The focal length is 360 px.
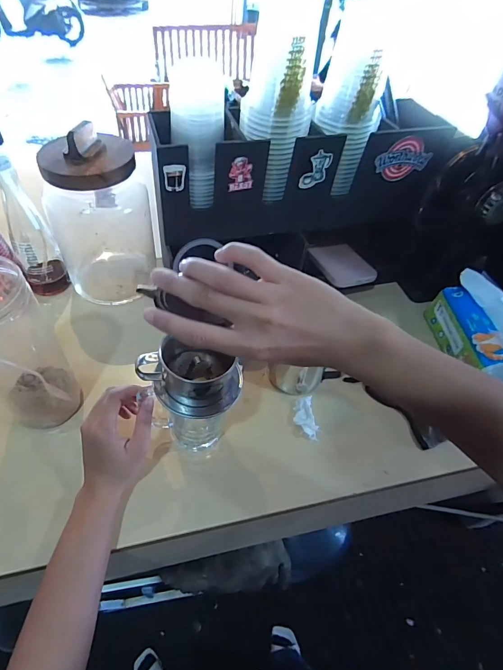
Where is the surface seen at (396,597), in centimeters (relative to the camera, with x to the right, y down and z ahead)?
(48.4, 89.3, 121.4)

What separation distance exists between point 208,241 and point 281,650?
122.9 centimetres

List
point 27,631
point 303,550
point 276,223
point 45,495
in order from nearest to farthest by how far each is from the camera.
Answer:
point 27,631 → point 45,495 → point 276,223 → point 303,550

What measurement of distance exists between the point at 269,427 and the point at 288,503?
3.90 inches

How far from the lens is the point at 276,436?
1.550 feet

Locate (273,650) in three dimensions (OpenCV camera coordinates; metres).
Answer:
(0.062, 0.970, 1.046)

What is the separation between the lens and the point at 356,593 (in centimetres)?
119.2

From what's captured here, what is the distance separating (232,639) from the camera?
1.066 metres

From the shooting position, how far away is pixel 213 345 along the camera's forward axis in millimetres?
238

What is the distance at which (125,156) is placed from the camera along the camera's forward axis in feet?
1.578

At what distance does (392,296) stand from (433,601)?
117.0 cm

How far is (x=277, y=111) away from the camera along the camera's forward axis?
0.477 metres

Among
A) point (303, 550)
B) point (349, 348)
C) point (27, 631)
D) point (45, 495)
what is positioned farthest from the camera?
point (303, 550)

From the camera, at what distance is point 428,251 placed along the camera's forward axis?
632 millimetres

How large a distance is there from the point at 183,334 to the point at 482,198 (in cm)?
51.8

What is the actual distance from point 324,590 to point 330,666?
0.199 meters

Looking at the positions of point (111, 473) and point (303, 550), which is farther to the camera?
point (303, 550)

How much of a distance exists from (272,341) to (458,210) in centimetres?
47.7

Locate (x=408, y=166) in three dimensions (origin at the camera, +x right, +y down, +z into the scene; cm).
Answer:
(21.8, -23.6, 56.1)

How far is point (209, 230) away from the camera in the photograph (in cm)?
53.5

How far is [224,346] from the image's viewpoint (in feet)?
0.789

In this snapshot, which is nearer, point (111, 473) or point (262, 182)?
point (111, 473)

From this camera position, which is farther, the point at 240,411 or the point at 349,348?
the point at 240,411
